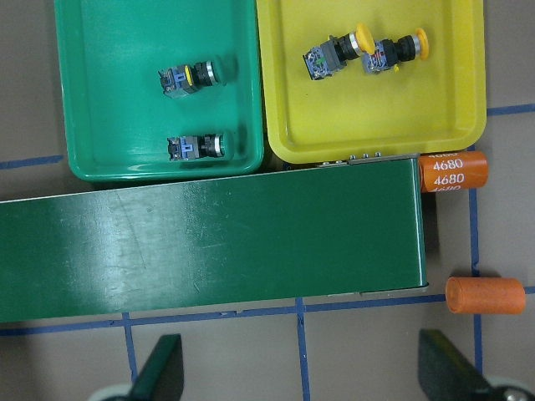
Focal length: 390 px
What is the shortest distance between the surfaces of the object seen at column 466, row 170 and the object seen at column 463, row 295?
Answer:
0.115 m
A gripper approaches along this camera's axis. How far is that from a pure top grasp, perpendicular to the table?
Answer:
7 degrees
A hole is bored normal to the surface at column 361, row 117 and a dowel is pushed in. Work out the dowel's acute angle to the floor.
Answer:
89 degrees
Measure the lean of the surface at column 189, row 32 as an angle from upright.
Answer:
89 degrees
